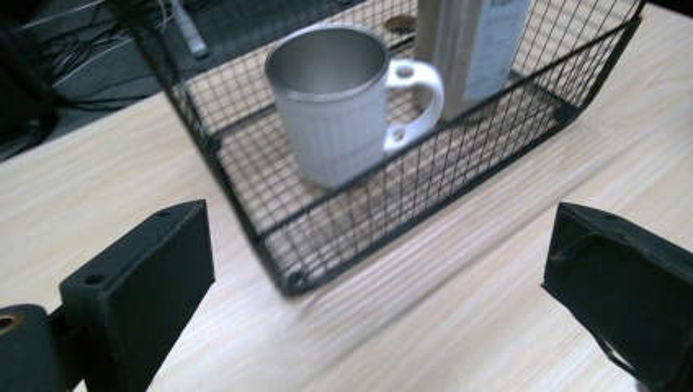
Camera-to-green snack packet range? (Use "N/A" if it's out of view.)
N/A
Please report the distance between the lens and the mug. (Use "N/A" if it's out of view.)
8.7 inches
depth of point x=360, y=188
12.3 inches
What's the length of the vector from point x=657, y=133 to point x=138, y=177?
19.5 inches
